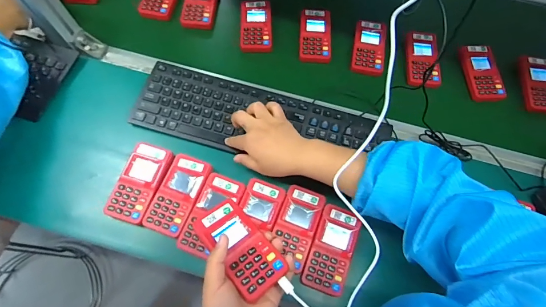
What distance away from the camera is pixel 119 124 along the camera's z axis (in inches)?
22.15

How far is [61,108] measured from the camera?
1.892ft

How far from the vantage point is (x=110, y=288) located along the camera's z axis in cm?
113.0

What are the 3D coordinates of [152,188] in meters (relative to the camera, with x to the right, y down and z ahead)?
(-0.182, 0.053, 0.512)

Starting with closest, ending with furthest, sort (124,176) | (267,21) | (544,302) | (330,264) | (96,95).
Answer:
(544,302)
(330,264)
(124,176)
(96,95)
(267,21)

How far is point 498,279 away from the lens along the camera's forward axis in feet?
0.854

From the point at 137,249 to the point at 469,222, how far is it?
458 millimetres

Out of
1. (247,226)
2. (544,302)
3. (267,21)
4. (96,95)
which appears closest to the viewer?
(544,302)

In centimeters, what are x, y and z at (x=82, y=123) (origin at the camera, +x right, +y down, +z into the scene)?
(-31.8, -5.2, 56.7)

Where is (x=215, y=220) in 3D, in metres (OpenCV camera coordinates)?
(-0.071, 0.083, 0.415)

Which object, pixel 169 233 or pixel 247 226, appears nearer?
pixel 247 226

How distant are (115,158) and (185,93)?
15.4 centimetres

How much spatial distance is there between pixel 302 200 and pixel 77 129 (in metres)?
0.393

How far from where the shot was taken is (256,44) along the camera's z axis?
63.0 cm

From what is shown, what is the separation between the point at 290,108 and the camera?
55.6 centimetres

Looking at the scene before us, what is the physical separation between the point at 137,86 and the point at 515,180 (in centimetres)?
65.7

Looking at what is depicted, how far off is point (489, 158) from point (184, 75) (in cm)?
53.6

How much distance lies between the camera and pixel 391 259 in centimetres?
49.3

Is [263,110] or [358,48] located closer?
[263,110]

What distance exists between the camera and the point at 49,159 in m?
0.547

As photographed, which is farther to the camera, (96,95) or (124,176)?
(96,95)

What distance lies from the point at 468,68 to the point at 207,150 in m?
0.510

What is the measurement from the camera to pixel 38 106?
57.5 cm
